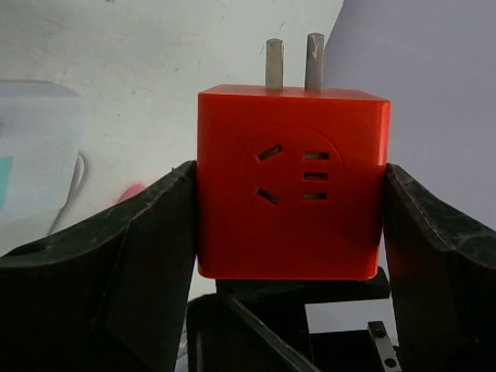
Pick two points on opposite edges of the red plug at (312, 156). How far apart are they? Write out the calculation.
Real span ≈ 5.7 cm
Edges: (198, 156), (386, 156)
Span in pixels = 386 - 198 = 188 px
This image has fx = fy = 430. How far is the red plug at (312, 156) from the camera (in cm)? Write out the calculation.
Distance = focal length × real span / span in pixels = 430 × 5.7 / 188 = 13.0 cm
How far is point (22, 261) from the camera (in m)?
0.061
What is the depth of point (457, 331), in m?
0.071
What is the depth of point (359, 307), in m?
0.670
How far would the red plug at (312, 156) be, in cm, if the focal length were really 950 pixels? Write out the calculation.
Distance = focal length × real span / span in pixels = 950 × 5.7 / 188 = 28.8 cm
